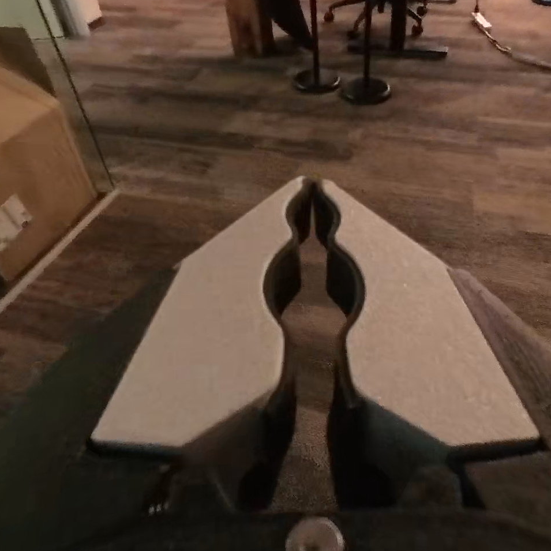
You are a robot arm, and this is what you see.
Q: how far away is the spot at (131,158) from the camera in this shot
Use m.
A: about 1.95 m
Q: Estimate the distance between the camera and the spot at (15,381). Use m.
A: about 1.27 m
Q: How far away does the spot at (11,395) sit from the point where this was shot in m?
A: about 1.25 m
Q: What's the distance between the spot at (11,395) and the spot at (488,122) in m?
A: about 1.95 m
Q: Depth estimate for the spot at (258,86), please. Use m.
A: about 2.33 m
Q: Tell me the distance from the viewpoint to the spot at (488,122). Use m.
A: about 1.88 m
